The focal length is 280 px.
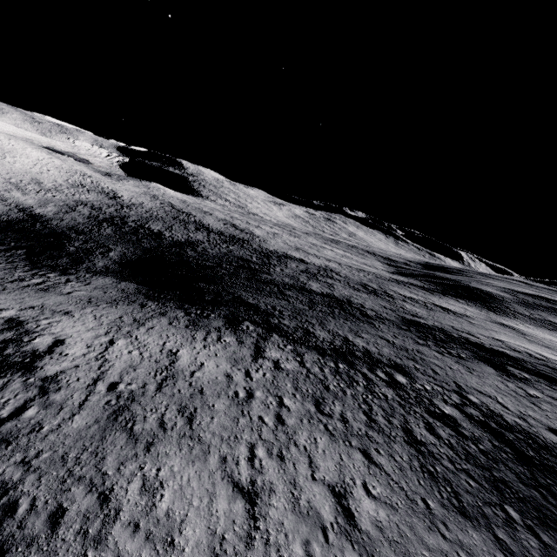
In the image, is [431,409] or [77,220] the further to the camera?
[77,220]

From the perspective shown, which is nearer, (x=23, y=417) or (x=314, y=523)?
(x=314, y=523)

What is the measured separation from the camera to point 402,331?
3114cm

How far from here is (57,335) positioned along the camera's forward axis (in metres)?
17.8

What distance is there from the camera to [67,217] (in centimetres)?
6191

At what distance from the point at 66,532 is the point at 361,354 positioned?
20028mm

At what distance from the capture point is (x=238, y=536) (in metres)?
7.75

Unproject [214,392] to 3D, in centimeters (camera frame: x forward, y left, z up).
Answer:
(1418, 326, -583)

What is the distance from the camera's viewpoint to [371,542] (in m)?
8.38

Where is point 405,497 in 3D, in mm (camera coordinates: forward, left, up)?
(10227, -4650, -8037)

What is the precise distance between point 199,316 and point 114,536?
19521 mm

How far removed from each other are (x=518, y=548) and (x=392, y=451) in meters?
4.49

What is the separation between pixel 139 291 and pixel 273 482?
2835 centimetres

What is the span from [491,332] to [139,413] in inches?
1706

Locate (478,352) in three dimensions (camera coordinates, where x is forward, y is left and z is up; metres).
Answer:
(27.84, -19.97, -7.35)

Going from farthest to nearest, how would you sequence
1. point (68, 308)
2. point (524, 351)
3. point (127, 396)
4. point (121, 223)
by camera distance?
point (121, 223)
point (524, 351)
point (68, 308)
point (127, 396)

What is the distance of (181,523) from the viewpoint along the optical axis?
25.5 feet

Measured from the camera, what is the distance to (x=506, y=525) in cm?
988

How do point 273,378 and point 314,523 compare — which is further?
point 273,378

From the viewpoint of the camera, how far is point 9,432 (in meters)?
9.56

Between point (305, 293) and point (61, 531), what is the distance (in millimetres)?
34875

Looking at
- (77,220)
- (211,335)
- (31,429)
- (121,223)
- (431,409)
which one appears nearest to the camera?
(31,429)

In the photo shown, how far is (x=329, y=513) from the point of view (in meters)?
8.99
